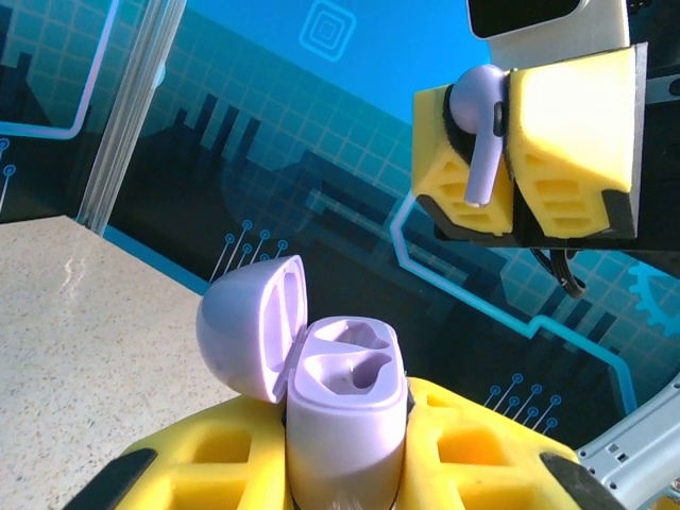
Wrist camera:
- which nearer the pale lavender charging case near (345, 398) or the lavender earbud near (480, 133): the pale lavender charging case
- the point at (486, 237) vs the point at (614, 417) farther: the point at (614, 417)
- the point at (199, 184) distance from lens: 29.2 inches
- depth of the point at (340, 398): 2.5 inches
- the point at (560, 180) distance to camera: 4.1 inches
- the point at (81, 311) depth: 20.8 inches
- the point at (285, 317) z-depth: 3.1 inches
